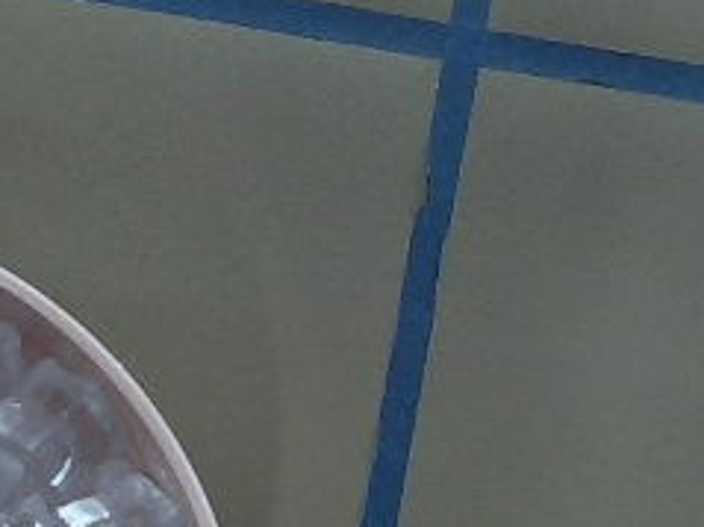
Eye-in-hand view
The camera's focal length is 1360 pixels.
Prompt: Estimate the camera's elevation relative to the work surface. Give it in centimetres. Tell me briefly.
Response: The lens's height over the work surface is 37 centimetres.

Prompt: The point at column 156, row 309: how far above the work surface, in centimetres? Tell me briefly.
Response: The point at column 156, row 309 is 0 centimetres above the work surface.

